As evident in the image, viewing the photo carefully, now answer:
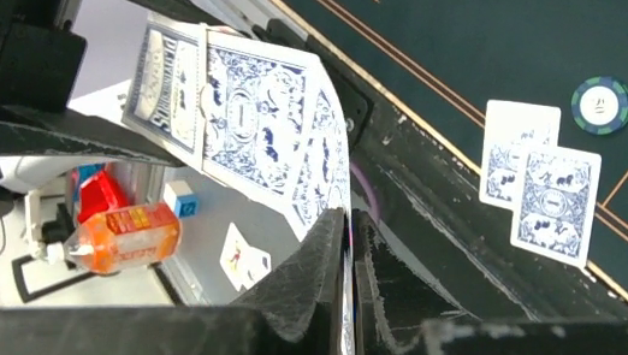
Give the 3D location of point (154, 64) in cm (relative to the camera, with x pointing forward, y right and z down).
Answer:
(27.4, -8.2, -5.9)

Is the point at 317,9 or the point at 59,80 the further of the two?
the point at 317,9

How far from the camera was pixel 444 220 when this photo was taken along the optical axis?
0.480 m

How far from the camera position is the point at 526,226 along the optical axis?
415 millimetres

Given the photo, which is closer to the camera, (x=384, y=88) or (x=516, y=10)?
(x=516, y=10)

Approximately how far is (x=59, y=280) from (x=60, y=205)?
70.0 centimetres

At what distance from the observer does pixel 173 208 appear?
88.8cm

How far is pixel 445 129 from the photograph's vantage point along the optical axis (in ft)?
1.524

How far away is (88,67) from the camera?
76.7cm

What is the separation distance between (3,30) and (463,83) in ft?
1.111

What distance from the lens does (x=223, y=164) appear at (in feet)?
0.746

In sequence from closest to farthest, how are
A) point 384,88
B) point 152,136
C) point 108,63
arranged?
point 152,136 < point 384,88 < point 108,63

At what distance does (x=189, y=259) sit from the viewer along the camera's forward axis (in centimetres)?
94.0

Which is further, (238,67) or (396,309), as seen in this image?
(238,67)

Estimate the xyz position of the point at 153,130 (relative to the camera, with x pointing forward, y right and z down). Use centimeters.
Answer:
(27.5, -8.2, -2.4)

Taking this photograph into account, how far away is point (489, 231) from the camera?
0.444m

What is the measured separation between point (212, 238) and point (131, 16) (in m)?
0.358

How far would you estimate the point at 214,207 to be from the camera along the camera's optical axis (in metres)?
0.835

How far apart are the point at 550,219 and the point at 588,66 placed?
12.0 centimetres

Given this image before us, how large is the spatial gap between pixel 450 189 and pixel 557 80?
0.456ft

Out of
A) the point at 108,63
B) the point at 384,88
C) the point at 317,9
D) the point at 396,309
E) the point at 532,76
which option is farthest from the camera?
the point at 108,63

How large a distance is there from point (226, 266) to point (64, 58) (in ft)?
1.941

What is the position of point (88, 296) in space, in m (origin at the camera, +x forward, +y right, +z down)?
(2.812, -1.164, 0.615)
